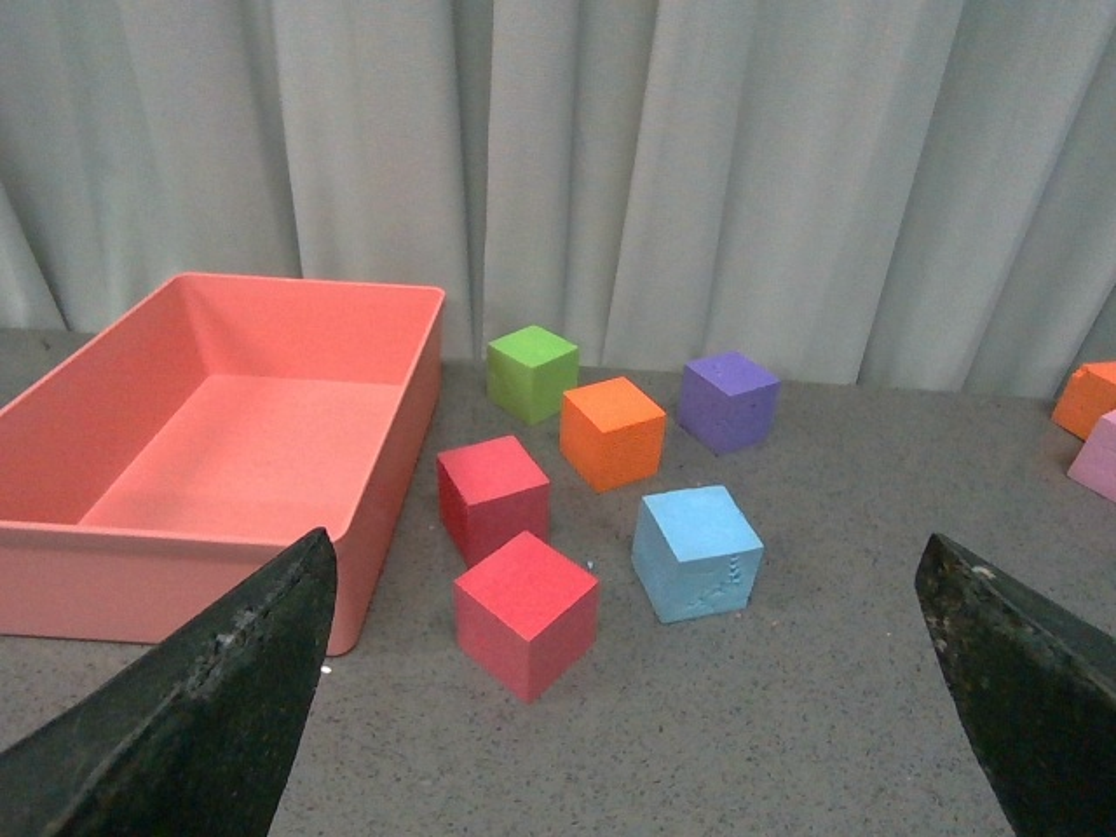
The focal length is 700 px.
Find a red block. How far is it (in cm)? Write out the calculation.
Pixel: (525, 611)
Opposite edges: (476, 660), (574, 563)
Apparent size = √((574 - 476)² + (660 - 563)²) = 138 px
Actual size ≈ 8.1 cm
Depth = focal length × actual size / apparent size = 700 × 8.1 / 138 = 41.1 cm
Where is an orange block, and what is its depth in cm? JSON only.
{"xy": [612, 435], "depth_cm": 52.7}
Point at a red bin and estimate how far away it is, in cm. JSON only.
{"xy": [387, 506], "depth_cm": 46.7}
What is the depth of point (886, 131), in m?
0.577
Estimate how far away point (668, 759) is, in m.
0.371
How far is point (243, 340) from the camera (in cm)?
65.2
